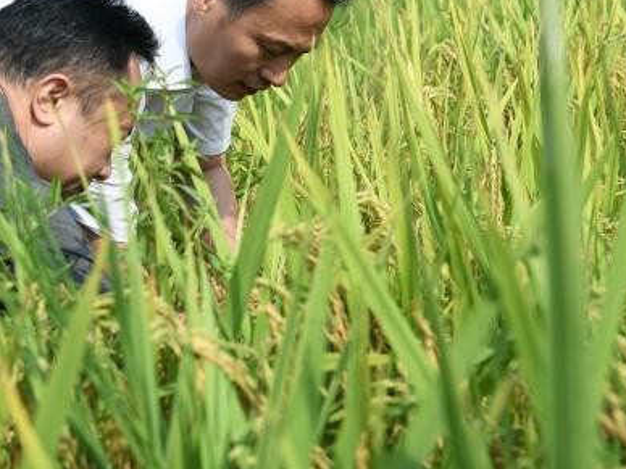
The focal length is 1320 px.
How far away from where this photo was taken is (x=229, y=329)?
114cm

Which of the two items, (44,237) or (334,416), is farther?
(44,237)

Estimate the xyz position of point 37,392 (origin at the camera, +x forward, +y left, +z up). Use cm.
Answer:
(93, 19, -11)

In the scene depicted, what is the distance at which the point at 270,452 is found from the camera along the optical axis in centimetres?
79

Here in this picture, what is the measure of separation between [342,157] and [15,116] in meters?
0.57

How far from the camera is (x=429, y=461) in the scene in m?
1.03

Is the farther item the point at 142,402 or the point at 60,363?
the point at 142,402

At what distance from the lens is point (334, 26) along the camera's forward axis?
2983 millimetres

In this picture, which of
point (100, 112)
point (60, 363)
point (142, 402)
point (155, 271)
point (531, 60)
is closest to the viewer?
point (60, 363)

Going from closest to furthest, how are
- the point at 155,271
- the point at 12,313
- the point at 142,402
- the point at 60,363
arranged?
the point at 60,363, the point at 142,402, the point at 12,313, the point at 155,271

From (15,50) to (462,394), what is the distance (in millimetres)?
973

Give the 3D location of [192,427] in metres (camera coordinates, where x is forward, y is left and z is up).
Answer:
(0.94, 0.09, -0.14)

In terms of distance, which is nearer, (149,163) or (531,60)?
(149,163)

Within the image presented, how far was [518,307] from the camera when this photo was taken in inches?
28.0

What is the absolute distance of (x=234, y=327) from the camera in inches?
45.0

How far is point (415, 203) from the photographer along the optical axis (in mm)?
1697

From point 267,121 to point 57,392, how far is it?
2.10 meters

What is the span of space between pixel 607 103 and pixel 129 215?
107 cm

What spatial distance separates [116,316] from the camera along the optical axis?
102 centimetres

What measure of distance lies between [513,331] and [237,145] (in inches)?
84.9

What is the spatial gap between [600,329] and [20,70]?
3.64 ft

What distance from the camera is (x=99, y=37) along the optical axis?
1683mm

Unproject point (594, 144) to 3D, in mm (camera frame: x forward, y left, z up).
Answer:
(1796, -369, 120)
